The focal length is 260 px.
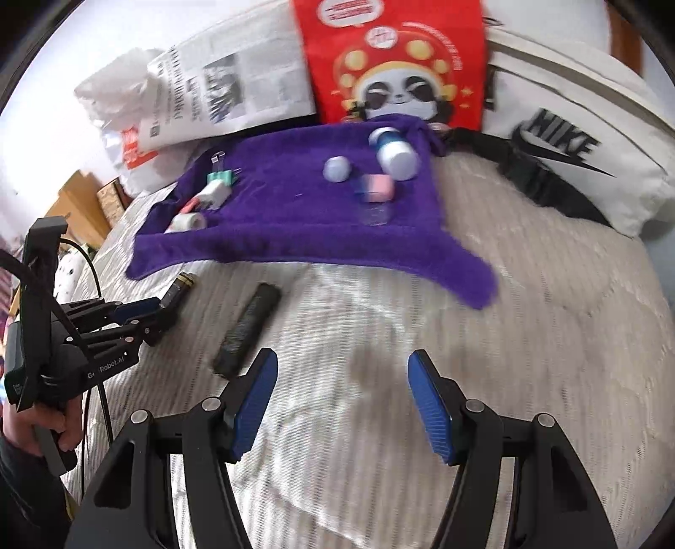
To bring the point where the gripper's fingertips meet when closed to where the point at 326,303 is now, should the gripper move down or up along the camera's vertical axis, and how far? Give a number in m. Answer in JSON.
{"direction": "up", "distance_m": 0.024}

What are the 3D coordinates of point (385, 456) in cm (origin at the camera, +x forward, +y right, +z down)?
(12.5, 2.4, 9.7)

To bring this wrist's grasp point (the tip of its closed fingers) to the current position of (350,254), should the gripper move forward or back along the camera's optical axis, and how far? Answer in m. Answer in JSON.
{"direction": "forward", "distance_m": 0.062}

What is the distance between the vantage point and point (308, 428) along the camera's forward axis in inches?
5.57

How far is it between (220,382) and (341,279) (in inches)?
4.75

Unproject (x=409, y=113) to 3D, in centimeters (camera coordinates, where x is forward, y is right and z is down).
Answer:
(27.9, 8.8, -22.7)

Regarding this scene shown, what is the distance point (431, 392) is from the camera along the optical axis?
0.275ft

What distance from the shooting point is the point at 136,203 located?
1.298 feet

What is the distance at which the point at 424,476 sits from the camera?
0.113 meters

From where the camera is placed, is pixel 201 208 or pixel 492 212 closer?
pixel 492 212

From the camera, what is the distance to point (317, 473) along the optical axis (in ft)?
0.405

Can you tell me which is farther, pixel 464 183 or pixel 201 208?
pixel 201 208

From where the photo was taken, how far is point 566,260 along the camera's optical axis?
0.571 feet

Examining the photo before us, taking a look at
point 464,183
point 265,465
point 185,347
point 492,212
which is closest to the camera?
point 265,465

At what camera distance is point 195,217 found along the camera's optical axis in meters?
0.246

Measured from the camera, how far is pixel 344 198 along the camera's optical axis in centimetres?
25.0

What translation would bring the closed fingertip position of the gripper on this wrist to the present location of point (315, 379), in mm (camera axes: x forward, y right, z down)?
(31, -19, 23)

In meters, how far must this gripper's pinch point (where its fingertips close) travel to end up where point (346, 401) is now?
0.039

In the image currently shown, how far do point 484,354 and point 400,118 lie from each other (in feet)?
0.929

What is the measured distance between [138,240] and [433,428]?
336 millimetres

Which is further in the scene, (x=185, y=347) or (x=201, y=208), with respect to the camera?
(x=201, y=208)

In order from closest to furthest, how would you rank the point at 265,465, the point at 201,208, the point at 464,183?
the point at 265,465, the point at 464,183, the point at 201,208

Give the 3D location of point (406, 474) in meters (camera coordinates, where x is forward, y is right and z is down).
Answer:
(0.116, 0.036, 0.106)

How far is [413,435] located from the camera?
0.130 metres

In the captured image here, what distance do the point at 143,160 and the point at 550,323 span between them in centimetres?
58.0

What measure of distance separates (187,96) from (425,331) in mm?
447

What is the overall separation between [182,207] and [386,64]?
1.052 ft
